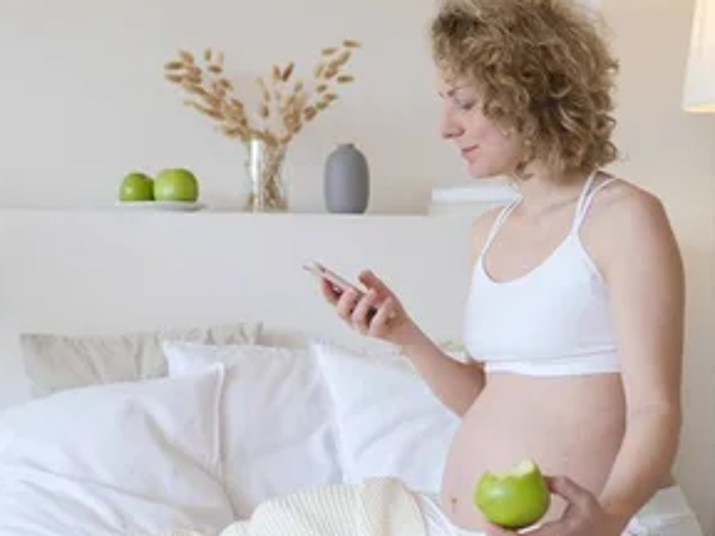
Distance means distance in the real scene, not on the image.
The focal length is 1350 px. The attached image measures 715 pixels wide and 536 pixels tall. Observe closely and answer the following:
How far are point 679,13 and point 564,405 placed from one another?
1795mm

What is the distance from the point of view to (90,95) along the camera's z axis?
9.69ft

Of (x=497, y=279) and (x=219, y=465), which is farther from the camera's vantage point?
(x=219, y=465)

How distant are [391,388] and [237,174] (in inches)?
30.6

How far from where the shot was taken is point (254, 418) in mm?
2496

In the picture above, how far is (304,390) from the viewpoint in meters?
2.56

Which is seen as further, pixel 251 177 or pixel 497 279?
pixel 251 177

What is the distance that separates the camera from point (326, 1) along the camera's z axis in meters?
3.14

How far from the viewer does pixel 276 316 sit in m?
2.81

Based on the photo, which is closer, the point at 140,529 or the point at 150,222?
the point at 140,529

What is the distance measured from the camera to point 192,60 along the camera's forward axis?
291 centimetres

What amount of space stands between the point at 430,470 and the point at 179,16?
1232 mm

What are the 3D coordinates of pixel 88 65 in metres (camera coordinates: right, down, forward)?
(-0.59, -0.45, 2.95)

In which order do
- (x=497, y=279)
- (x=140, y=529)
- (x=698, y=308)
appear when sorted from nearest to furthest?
(x=497, y=279), (x=140, y=529), (x=698, y=308)

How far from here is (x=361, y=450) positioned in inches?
96.6

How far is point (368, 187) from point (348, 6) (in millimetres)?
468

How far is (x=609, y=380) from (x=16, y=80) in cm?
169

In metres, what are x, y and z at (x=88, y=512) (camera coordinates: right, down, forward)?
(-0.45, 0.41, 2.25)

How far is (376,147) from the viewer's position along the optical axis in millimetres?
3171

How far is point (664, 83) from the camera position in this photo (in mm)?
3230

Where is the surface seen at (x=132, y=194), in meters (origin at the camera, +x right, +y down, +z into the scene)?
(-0.47, -0.15, 2.79)

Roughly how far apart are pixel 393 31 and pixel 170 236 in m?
0.81

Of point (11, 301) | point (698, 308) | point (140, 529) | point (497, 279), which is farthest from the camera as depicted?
point (698, 308)
